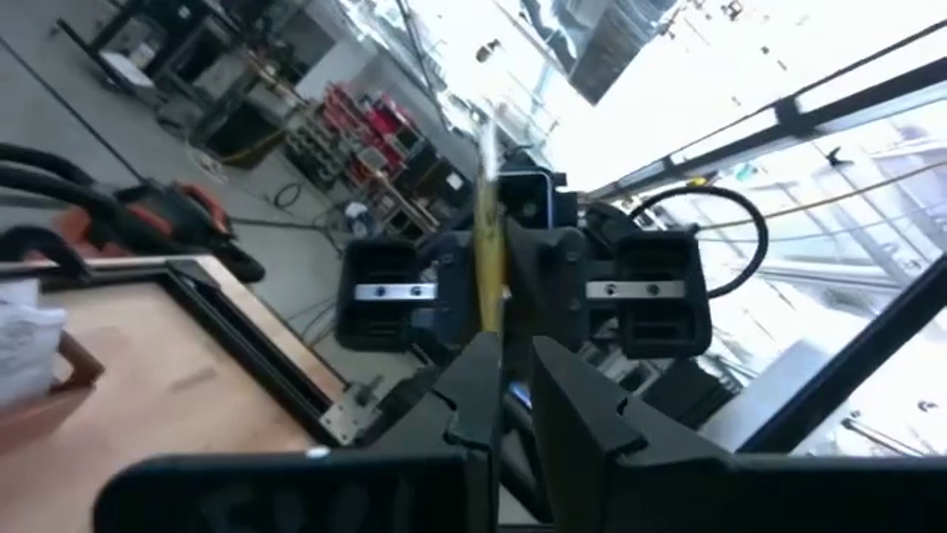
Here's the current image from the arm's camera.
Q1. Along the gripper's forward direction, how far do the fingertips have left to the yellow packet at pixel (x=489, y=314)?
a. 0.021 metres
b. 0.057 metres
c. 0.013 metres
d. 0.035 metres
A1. b.

